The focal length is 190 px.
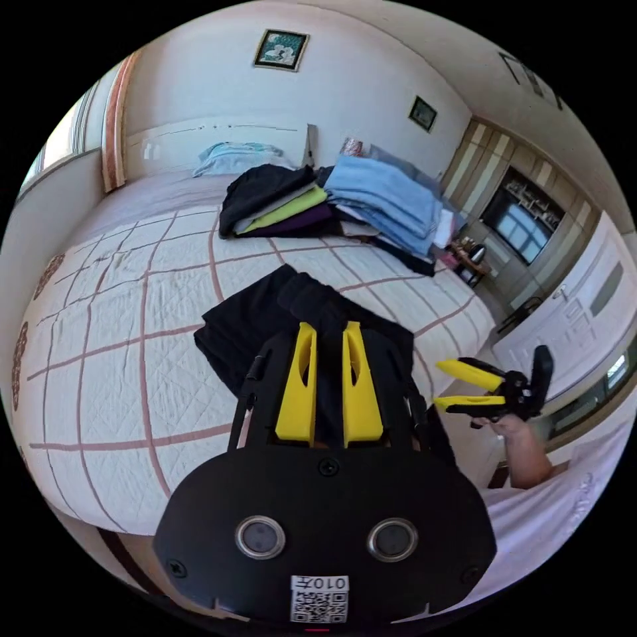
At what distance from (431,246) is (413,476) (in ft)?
2.647

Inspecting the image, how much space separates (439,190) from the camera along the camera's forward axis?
2.679 metres

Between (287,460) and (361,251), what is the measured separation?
0.777 metres

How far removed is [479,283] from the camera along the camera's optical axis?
8.039 ft

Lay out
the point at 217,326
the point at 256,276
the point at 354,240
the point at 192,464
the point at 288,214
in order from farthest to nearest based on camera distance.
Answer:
the point at 354,240 > the point at 288,214 > the point at 256,276 > the point at 217,326 > the point at 192,464

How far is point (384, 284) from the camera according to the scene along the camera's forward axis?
0.607m

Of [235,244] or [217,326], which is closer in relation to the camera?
[217,326]

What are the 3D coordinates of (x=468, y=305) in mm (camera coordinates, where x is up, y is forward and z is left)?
(88, 708, -693)

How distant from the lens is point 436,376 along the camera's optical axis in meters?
0.460

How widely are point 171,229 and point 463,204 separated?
15.568 ft

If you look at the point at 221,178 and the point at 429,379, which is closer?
the point at 429,379

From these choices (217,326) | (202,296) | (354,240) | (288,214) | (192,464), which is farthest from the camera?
(354,240)

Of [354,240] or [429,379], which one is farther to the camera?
[354,240]

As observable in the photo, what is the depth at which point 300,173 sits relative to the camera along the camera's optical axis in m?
0.462

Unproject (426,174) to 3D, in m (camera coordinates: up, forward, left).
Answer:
(2.934, 2.573, -2.092)

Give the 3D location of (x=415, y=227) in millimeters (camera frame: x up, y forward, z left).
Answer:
(351, 568, -344)

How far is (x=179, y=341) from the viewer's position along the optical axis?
1.049 feet

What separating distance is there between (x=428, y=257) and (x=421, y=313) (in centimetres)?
29.3

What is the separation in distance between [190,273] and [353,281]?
0.486m

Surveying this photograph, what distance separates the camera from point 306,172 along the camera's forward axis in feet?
1.503

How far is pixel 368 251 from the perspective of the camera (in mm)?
736

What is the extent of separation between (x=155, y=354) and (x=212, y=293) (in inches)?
7.83

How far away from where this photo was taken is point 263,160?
128.2 cm
